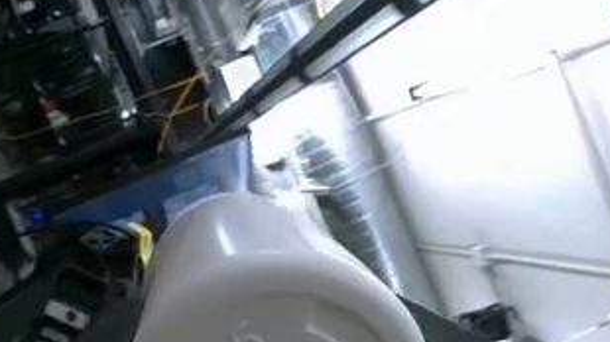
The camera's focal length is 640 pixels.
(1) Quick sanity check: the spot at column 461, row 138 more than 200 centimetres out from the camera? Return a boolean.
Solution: true
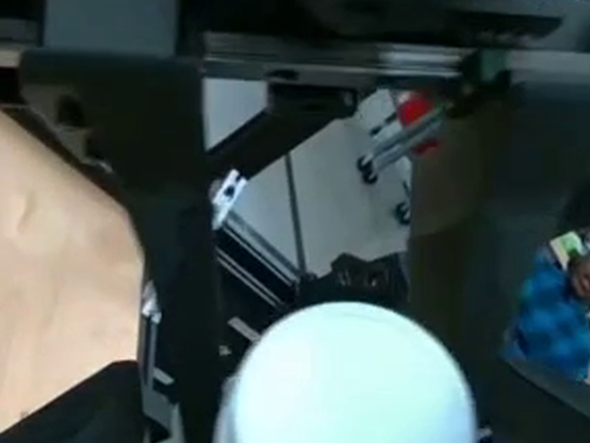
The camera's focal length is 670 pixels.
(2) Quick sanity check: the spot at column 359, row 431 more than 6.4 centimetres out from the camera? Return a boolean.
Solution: true
